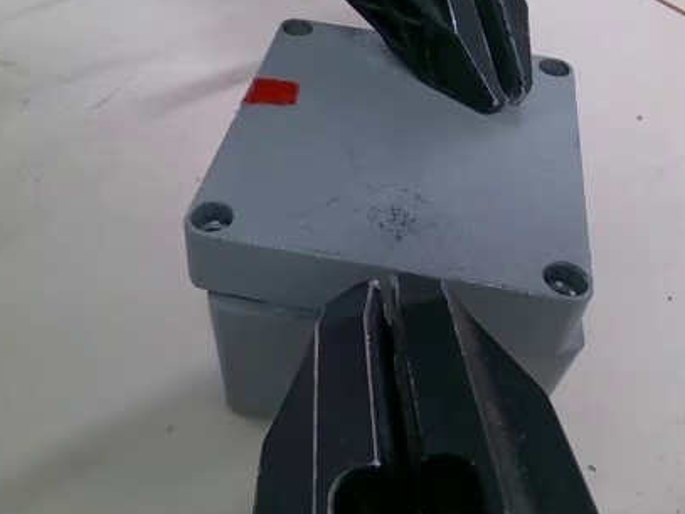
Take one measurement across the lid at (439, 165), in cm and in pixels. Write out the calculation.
True size ≈ 6.9 cm
Edge pixels: (211, 165), (579, 165)
Size in pixels = 579 - 211 = 368 px
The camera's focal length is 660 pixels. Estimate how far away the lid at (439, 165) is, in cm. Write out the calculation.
Distance = focal length * true size / size in pixels = 660 * 6.9 / 368 = 12.4 cm
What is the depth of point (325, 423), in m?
0.069
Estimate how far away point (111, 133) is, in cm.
21.8
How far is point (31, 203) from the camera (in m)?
0.194
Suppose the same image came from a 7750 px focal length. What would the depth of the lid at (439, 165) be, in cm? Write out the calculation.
Distance = focal length * true size / size in pixels = 7750 * 6.9 / 368 = 145.3 cm
